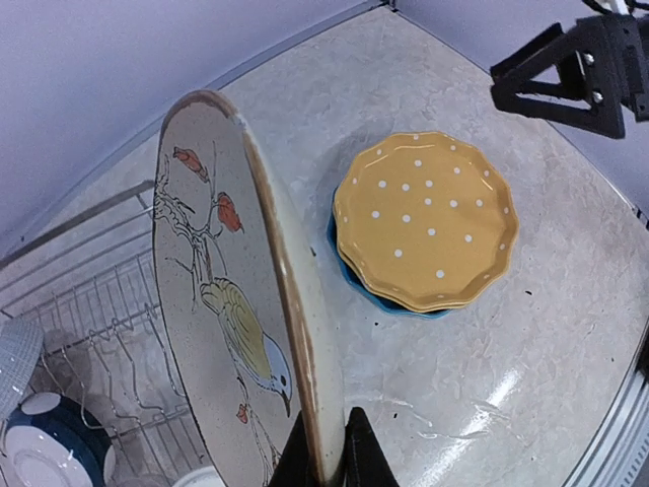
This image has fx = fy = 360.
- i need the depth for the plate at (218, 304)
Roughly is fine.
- 0.15 metres
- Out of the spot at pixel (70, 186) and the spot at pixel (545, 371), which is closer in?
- the spot at pixel (545, 371)
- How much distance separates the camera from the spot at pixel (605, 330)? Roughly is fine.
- 0.37 metres
